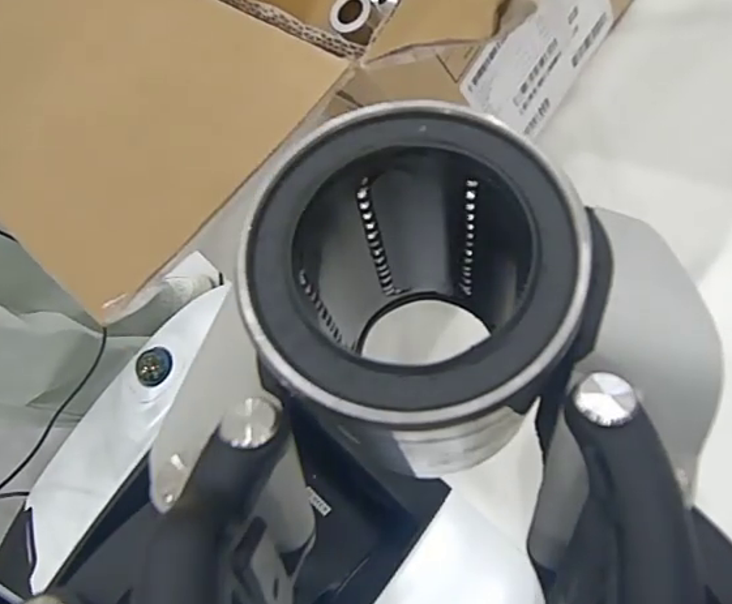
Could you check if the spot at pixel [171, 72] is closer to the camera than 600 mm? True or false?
true
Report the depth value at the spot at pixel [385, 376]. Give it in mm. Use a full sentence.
The spot at pixel [385, 376] has a depth from the camera of 86 mm.
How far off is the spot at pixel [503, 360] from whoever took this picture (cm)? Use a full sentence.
In this image, the depth of the spot at pixel [503, 360] is roughly 8.3 cm.
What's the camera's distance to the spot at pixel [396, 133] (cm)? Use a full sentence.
From the lens, the spot at pixel [396, 133] is about 9.8 cm away.
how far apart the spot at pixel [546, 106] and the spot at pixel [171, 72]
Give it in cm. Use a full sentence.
The spot at pixel [546, 106] and the spot at pixel [171, 72] sit about 18.9 cm from each other.
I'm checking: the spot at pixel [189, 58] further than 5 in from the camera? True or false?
true
